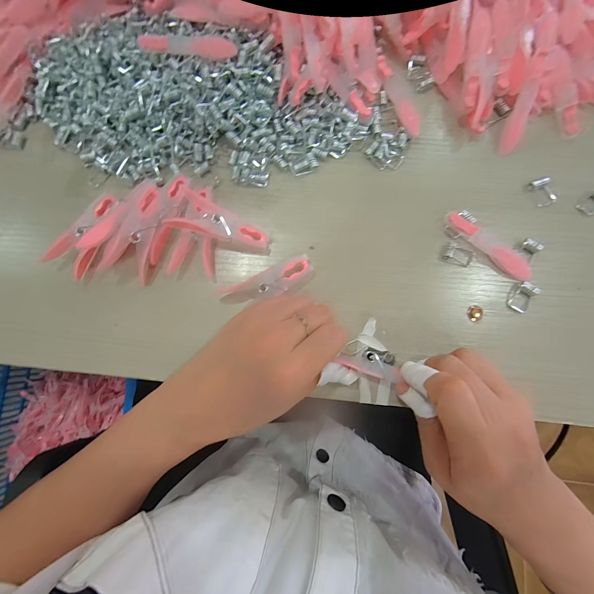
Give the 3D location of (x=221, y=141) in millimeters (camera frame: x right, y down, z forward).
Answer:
(-69, -142, 252)

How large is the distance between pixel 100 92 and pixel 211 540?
35.6 centimetres

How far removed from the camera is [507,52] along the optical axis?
0.755 ft

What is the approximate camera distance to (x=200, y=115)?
0.772ft

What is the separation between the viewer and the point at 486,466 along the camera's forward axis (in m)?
0.146

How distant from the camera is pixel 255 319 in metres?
0.183

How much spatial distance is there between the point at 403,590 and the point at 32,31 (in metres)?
0.528

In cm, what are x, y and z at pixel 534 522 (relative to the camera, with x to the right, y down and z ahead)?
(14.3, 13.7, 16.7)

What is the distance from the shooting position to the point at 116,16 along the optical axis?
246 millimetres

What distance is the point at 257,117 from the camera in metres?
0.240

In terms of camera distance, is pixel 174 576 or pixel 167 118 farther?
pixel 167 118

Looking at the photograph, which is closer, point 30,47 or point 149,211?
point 149,211

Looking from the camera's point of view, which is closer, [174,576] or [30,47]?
[174,576]

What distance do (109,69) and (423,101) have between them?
0.284m

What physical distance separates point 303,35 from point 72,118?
220 millimetres

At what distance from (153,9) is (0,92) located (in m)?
0.158

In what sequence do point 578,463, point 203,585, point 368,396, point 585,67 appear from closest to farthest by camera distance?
point 203,585 → point 368,396 → point 585,67 → point 578,463

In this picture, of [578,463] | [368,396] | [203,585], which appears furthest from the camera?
[578,463]

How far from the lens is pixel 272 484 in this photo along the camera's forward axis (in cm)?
20.8

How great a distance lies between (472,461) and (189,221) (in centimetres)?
24.2

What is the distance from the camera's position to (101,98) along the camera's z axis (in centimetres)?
24.5

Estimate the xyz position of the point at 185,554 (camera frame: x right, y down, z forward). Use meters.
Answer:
(-0.061, 0.141, 0.152)

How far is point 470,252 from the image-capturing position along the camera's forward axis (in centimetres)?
22.3
